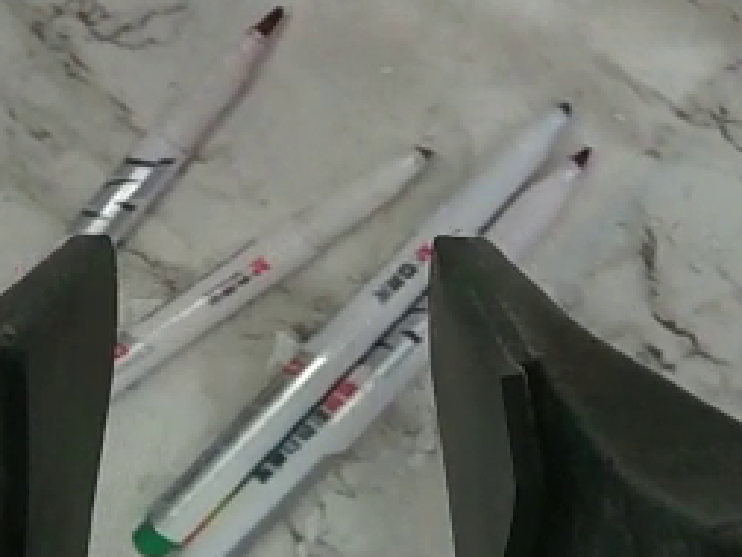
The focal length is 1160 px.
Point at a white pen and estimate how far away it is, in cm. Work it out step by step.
Position in the image: (197, 491)
Edge pixels: (141, 552), (567, 107)
Size in the image = sqrt((567 - 141)**2 + (552 - 107)**2) = 616 px
Actual size ~ 13.1 cm
Distance from the camera = focal length * actual size / size in the image = 1160 * 13.1 / 616 = 24.7 cm
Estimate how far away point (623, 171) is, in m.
0.23
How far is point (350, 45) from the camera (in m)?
0.24
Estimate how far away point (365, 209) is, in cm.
24.0
